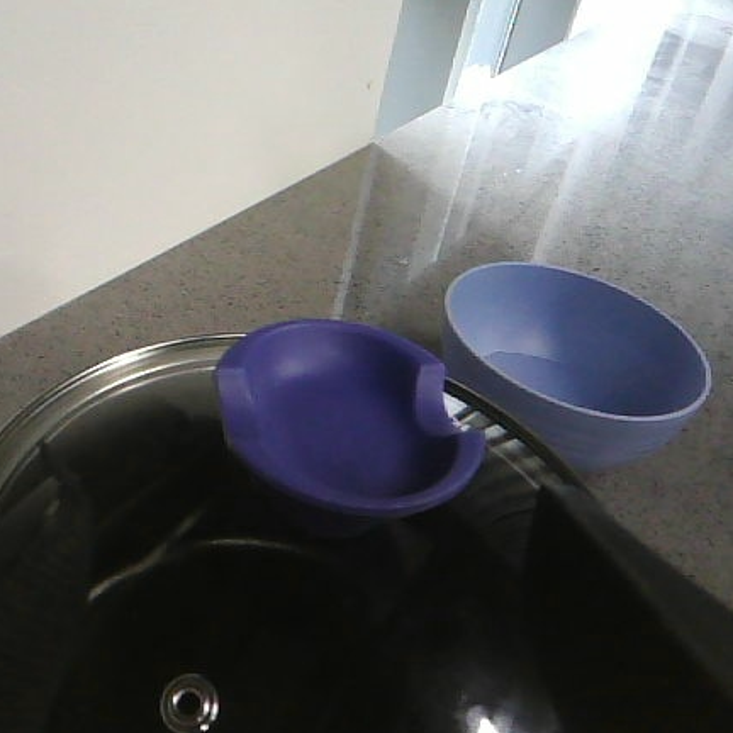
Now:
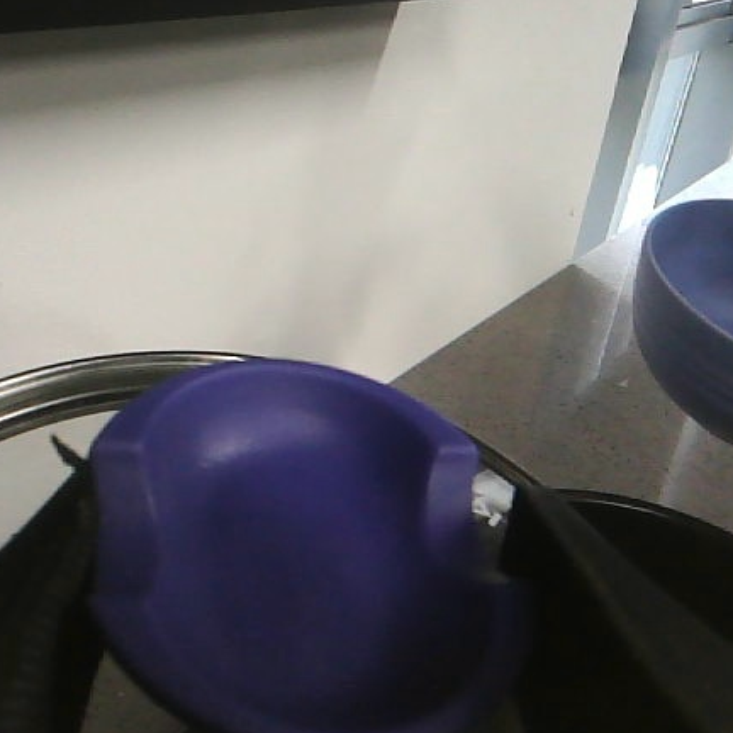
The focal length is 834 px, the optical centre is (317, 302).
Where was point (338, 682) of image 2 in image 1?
moved
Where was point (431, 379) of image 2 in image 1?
[199, 259]
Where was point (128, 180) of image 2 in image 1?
out of view
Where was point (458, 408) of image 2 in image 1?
[223, 290]
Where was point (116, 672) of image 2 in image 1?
on the gripper
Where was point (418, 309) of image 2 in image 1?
[180, 179]
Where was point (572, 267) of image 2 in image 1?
[371, 146]
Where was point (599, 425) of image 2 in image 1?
[374, 307]
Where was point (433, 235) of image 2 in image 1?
[191, 90]
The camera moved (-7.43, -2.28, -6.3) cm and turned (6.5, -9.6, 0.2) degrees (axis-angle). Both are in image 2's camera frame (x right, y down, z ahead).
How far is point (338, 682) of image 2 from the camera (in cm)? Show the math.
Match in image 1: it moved, so can't triangulate
Depth ~ 9.3 cm
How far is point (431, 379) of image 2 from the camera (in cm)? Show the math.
Match in image 1: (199, 259)
Lens distortion: small
Corrected for the turn = (199, 259) rotated by (-6.5, 9.6, -0.2) degrees = (340, 354)
Shift in x = 340 - 431 = -91 px
Pixels from centre = 340 - 317 = 23 px
Depth = (focal length * move right - pixels from centre * move ahead) / shift = (834 * (-7.43) - 23 * (-6.3)) / (-91) = (-6196.62 - (-144.9)) / (-91) = -6051.72 / (-91) = 66.5 cm
